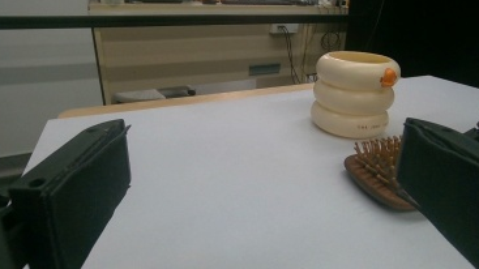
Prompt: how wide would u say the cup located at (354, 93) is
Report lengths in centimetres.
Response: 9.9 cm.

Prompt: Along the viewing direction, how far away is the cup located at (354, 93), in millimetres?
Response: 345 mm.

